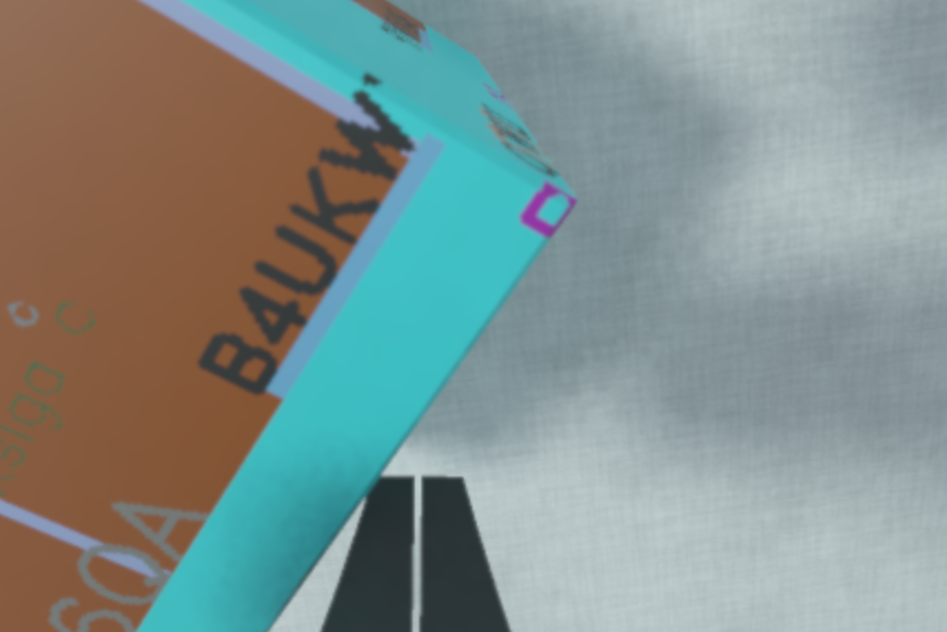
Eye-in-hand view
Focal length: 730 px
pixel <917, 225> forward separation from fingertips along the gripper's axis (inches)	3
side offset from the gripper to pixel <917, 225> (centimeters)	right: 11
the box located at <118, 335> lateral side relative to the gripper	left
